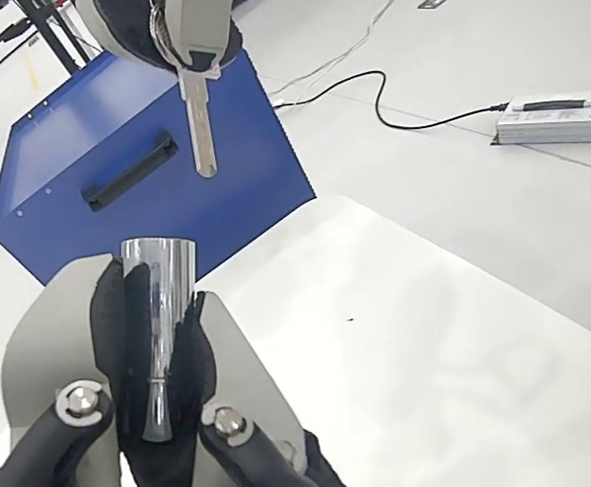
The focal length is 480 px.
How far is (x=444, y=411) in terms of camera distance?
39.5cm

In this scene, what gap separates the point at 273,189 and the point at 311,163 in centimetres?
128.3

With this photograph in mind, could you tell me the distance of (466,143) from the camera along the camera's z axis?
5.459 ft

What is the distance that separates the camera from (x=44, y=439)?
6.7cm

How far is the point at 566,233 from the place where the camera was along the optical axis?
1274mm

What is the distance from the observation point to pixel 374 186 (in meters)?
1.705

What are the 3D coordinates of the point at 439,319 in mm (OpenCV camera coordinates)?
(125, 69, 461)

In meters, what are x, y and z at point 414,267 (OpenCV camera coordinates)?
(0.115, 0.025, 0.519)

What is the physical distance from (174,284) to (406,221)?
144.9 cm

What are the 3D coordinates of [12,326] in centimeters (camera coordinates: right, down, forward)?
(-132.5, 38.2, 199.0)

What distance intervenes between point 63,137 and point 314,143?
144.3 cm

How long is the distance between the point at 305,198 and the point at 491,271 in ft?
2.304

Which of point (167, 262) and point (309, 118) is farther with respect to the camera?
point (309, 118)

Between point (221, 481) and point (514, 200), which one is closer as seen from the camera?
point (221, 481)

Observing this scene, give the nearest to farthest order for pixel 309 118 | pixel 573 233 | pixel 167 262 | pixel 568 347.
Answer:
pixel 167 262
pixel 568 347
pixel 573 233
pixel 309 118

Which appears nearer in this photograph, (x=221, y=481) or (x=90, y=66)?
(x=221, y=481)

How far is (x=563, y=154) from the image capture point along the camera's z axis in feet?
4.802

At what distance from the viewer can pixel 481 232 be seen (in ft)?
4.524

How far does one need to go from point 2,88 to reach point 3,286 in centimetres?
508.2

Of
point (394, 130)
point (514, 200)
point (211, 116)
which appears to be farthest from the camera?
point (394, 130)

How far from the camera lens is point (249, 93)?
64.5 centimetres

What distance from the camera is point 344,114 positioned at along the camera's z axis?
2.120 m

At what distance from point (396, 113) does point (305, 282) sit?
1527 mm
